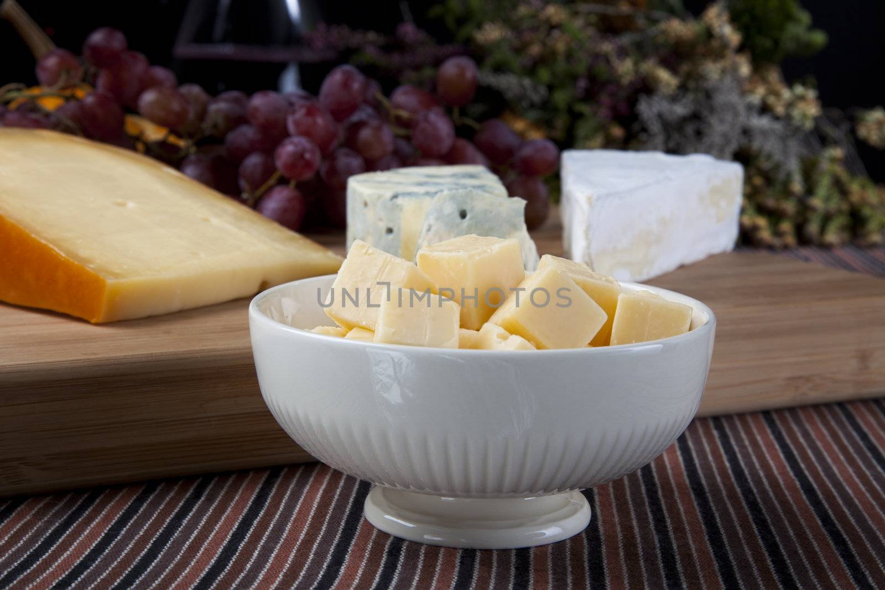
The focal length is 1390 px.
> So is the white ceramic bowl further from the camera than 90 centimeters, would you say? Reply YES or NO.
NO.
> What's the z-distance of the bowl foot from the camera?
It's 39.5 centimeters away.
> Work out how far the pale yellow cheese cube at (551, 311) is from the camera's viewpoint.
Roughly 37.2 centimeters.
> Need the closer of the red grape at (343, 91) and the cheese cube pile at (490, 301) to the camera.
Looks like the cheese cube pile.
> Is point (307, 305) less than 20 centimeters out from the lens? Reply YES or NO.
NO.
